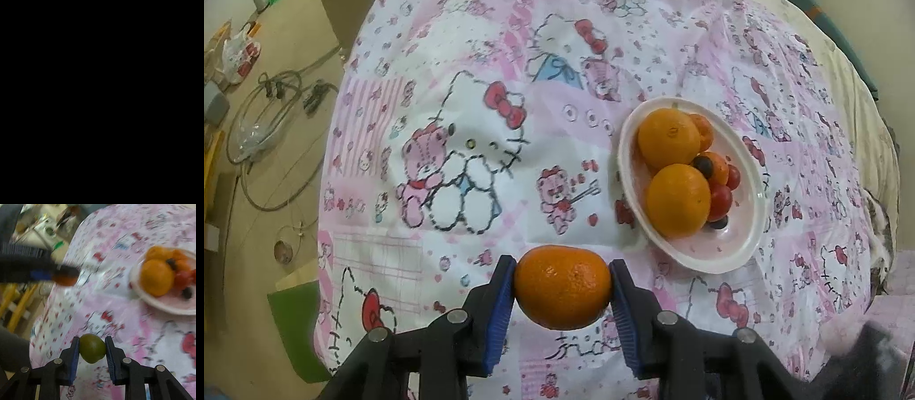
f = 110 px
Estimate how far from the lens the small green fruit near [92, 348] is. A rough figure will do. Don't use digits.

Ten centimetres

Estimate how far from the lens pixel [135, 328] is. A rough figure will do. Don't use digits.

Seventeen centimetres

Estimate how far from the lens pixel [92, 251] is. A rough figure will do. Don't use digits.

Thirty-two centimetres

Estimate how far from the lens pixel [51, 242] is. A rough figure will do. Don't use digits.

Two hundred twenty-five centimetres

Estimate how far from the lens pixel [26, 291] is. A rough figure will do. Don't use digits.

One hundred thirty-one centimetres

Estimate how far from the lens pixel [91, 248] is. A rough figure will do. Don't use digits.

Thirty-four centimetres

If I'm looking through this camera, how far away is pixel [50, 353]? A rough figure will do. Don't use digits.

Nineteen centimetres

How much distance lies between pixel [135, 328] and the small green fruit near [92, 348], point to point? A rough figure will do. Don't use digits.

Ten centimetres

